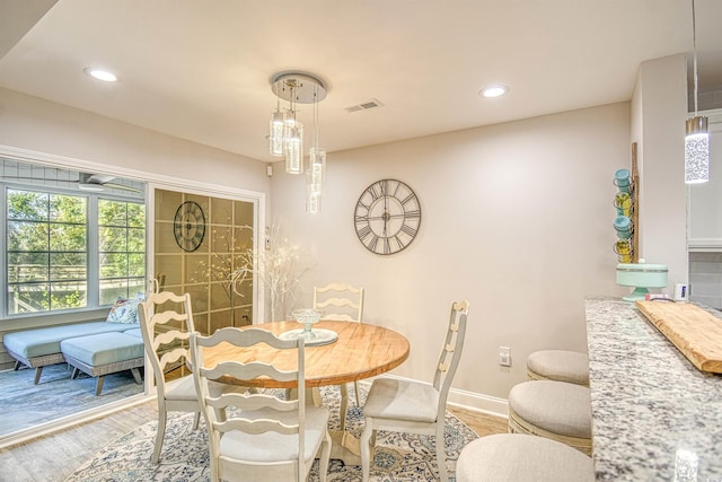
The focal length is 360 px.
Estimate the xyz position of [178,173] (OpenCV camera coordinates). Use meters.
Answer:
(-1.77, -0.66, 3.48)

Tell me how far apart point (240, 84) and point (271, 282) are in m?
2.52

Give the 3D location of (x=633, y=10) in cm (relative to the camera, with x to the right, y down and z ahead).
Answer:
(121, -103, 160)

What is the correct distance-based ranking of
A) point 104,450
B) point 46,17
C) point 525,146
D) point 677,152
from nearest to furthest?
point 46,17, point 677,152, point 104,450, point 525,146

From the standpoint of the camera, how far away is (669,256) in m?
1.97

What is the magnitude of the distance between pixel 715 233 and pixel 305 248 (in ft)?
11.2

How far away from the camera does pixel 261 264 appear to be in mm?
4285

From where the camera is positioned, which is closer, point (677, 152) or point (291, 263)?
point (677, 152)

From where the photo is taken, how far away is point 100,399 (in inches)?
129

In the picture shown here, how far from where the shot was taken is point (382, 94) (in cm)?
246

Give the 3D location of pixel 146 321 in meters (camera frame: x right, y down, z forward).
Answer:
(-1.28, 0.48, 2.14)

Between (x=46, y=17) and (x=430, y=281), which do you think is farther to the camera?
(x=430, y=281)

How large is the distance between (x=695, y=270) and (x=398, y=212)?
7.29ft

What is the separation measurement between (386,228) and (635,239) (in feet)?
6.56

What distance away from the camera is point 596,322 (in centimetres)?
160

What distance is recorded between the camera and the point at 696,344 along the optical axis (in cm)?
104

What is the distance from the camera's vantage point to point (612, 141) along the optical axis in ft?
8.55

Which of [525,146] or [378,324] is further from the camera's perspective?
[378,324]

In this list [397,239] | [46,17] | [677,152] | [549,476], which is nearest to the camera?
[549,476]

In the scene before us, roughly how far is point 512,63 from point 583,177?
3.79ft

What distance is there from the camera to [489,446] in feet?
4.00

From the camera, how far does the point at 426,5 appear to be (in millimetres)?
1556

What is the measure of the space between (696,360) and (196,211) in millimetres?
3908
